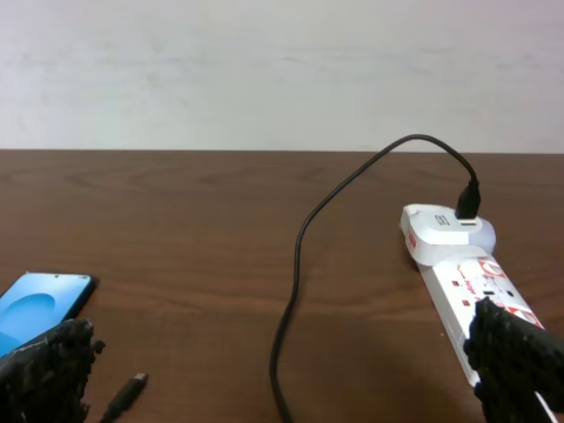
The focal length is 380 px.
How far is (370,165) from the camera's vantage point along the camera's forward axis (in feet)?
1.84

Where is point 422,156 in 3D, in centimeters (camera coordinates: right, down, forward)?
(21.4, -8.3, 58.9)

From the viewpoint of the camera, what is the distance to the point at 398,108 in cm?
56.3

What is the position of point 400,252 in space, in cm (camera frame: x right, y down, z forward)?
(11.8, 4.1, 38.8)

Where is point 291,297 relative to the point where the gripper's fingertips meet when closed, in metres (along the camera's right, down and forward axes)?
(0.012, 0.040, 0.236)

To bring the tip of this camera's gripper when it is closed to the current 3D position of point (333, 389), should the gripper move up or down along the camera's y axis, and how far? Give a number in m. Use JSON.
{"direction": "down", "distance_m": 0.087}

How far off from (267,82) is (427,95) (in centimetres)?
23.0

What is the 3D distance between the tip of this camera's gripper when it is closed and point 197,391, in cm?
19.3

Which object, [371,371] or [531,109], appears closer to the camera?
[371,371]

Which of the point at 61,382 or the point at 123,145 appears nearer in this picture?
the point at 61,382

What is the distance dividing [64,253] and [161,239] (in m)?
0.10

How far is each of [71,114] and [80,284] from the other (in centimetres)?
37.3

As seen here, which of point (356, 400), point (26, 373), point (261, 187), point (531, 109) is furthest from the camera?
point (531, 109)

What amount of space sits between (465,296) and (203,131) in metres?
0.44

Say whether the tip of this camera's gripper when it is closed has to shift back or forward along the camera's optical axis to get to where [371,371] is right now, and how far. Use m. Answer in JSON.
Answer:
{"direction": "forward", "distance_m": 0.178}

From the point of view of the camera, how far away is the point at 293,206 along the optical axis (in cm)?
46.6

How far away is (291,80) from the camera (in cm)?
54.8

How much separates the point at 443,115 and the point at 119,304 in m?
0.50

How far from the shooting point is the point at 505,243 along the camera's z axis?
0.40 metres

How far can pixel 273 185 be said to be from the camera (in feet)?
1.68

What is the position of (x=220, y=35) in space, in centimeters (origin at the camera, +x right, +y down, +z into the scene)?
(-8.5, -24.3, 52.0)

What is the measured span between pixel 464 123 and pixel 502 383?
0.56 meters

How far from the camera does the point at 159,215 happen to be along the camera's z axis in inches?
17.62

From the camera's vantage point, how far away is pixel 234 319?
0.31 m

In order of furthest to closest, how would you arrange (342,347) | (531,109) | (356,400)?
(531,109) → (342,347) → (356,400)

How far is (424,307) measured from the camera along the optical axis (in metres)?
0.33

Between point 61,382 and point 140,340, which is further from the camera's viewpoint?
point 140,340
